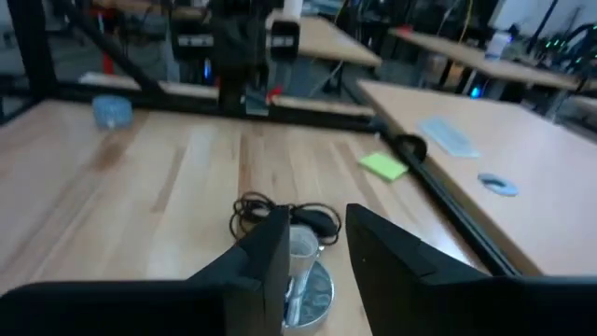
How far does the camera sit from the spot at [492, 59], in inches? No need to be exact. 99 inches
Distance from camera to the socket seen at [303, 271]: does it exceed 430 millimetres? no
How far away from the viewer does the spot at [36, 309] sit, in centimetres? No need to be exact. 3 centimetres
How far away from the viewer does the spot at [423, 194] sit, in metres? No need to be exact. 0.54 metres
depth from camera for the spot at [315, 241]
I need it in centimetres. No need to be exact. 28 centimetres
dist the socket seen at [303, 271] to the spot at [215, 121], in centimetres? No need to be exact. 43 centimetres
